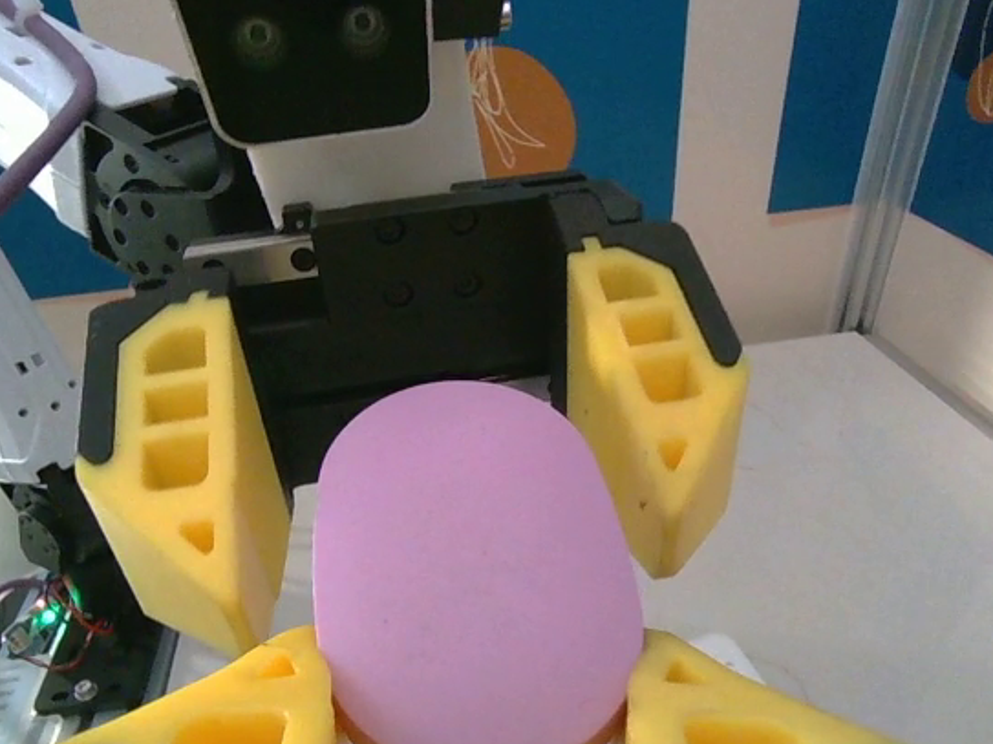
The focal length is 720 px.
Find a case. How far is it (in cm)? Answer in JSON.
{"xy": [470, 585], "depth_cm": 8.4}
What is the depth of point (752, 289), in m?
0.832
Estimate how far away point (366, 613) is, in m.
0.082
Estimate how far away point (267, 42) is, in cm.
12.3
